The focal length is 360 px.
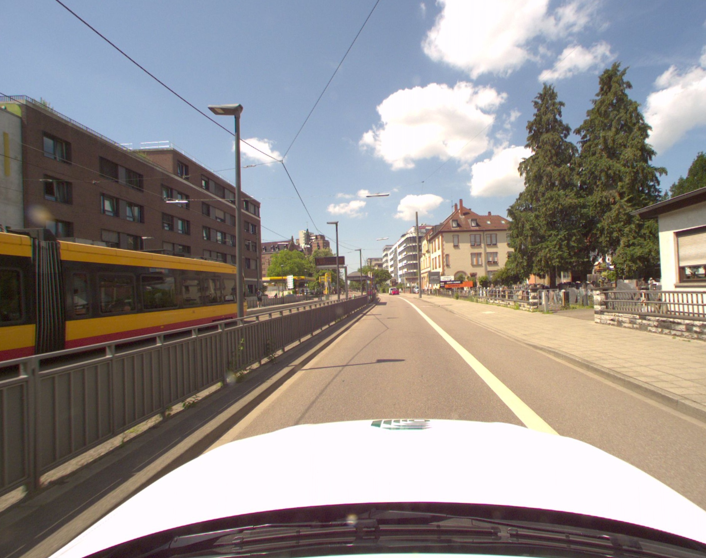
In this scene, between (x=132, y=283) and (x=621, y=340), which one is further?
(x=132, y=283)

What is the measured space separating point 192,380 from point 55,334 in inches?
307

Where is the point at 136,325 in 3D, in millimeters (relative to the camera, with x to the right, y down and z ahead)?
(-7101, 1538, 13052)

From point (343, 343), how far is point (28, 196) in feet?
88.3

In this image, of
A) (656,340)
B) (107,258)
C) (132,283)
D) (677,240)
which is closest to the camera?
(656,340)

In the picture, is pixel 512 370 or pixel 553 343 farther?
pixel 553 343

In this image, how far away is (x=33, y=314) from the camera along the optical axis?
9.78 meters

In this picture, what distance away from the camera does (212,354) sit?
17.7 ft

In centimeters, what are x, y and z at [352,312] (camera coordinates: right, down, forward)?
(9, 189, 2108)

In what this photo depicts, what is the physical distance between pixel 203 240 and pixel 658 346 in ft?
155

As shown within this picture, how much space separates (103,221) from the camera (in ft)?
105

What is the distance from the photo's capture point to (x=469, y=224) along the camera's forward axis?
64416 millimetres

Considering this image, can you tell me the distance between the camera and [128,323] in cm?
1271

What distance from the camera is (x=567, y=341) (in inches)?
321

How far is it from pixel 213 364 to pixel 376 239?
156 ft

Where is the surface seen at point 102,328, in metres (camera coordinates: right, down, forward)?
(-7.29, 1.45, 11.67)

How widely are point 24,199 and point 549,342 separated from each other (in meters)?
31.8

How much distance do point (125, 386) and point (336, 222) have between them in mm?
14520

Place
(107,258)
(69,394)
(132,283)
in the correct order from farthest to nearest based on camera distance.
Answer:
(132,283)
(107,258)
(69,394)

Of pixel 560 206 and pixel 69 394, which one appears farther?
pixel 560 206

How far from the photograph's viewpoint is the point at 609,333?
872 cm

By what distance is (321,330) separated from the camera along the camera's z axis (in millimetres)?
12796

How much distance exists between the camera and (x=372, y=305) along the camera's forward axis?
32056 mm
